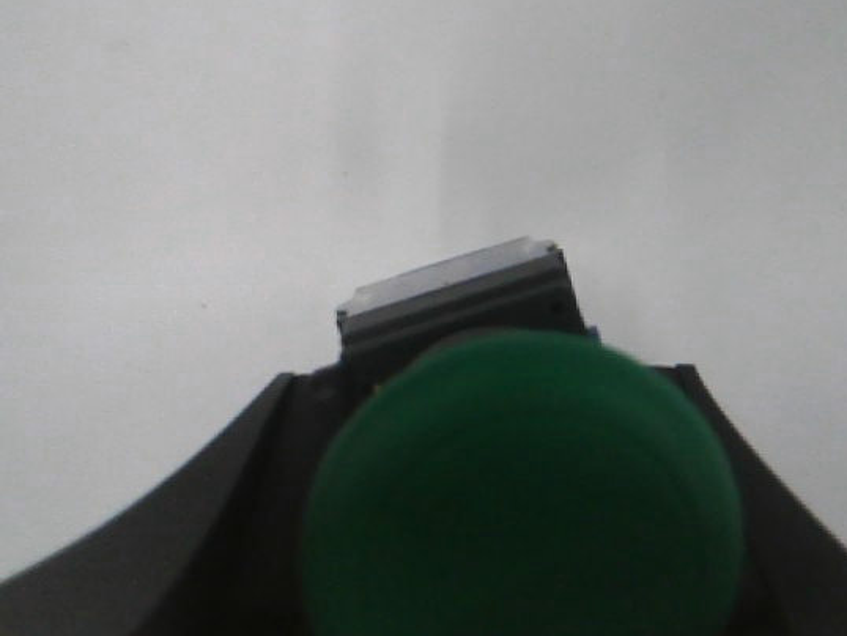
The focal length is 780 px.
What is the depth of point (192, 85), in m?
0.189
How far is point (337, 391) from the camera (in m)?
0.111
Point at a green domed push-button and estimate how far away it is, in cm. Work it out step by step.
Pixel: (526, 487)
Endpoints: (315, 484), (732, 484)
Size in the image = 732 − 315 = 417 px
Actual size ≈ 3.8 cm
Depth = focal length × actual size / size in the image = 780 × 3.8 / 417 = 7.1 cm
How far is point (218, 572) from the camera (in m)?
0.074
